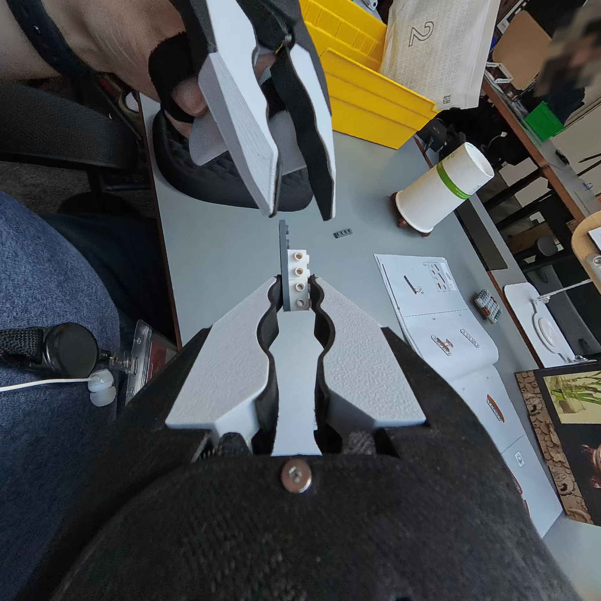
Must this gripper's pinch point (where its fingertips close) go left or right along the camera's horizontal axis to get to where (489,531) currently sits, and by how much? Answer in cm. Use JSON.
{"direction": "right", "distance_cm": 3.4}

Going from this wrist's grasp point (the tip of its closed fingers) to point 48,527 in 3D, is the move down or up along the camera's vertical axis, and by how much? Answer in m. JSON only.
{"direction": "down", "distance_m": 0.124}

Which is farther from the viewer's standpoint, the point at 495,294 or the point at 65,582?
the point at 495,294

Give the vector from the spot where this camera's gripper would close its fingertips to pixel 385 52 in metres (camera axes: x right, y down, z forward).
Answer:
(0.167, -0.468, 0.336)

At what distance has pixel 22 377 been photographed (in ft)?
0.377

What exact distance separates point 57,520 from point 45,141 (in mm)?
329

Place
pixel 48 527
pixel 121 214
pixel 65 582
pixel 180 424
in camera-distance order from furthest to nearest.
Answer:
pixel 121 214, pixel 48 527, pixel 180 424, pixel 65 582

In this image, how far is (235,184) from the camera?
270 millimetres

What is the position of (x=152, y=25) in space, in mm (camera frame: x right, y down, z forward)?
(-82, -152, 139)

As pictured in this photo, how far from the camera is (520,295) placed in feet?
1.778

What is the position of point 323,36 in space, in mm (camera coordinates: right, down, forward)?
(44, -493, 471)

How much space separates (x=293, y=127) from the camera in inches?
6.22

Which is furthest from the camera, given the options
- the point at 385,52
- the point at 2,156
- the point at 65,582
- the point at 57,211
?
the point at 57,211

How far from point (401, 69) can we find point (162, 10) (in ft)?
1.665

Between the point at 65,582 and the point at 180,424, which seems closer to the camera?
the point at 65,582

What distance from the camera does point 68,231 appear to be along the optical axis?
0.266m

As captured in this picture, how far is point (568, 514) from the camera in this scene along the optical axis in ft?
1.104

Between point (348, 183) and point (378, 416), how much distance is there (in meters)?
0.408

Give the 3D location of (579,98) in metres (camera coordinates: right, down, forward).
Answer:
(1.931, -1.394, 1.742)

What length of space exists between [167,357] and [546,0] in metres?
2.387

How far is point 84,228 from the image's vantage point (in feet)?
0.901

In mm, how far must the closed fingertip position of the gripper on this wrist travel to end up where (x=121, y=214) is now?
1033

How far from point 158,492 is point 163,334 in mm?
250

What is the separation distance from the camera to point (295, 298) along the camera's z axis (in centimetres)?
12.7

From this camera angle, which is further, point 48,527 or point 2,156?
point 2,156

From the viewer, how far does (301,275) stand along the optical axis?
12.8cm

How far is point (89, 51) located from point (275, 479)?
0.868 feet
